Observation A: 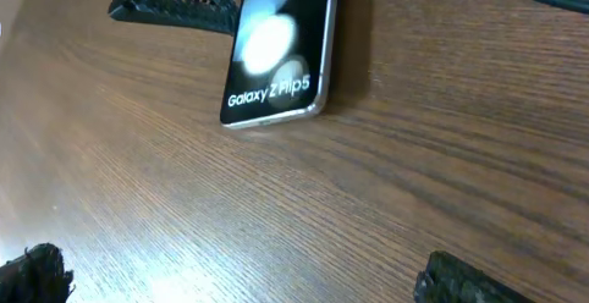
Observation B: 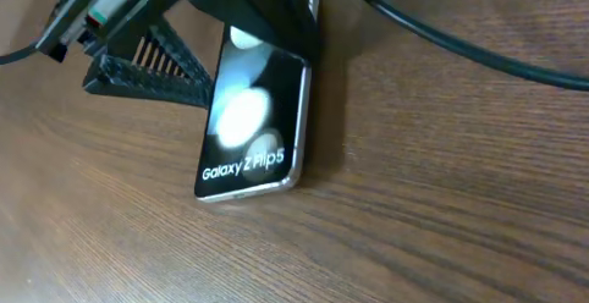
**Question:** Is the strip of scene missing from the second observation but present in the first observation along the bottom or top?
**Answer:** bottom

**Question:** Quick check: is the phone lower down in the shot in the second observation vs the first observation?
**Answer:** yes

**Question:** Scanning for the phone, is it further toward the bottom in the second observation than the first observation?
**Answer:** yes

